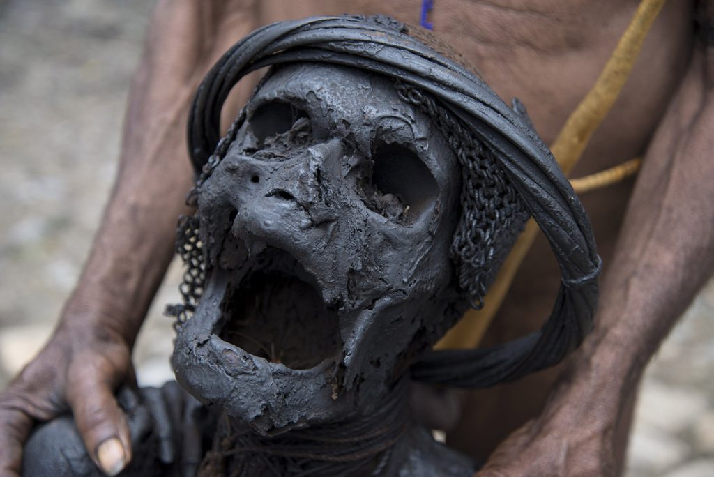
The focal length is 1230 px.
**Question:** What distance is the braided fiber at (477, 148) from the camera at? (in cm)
**Answer:** The depth is 68.3 cm.

**Question:** What distance is the skull at (321, 252) from the camera at? (in cm)
**Answer:** The depth is 65.7 cm.

**Question:** What distance is pixel (542, 190) from the camera at? (in cm)
**Answer:** The depth is 67.1 cm.

**Question:** What distance is pixel (565, 322) from the camera at? (in cm)
**Answer:** The depth is 73.4 cm.

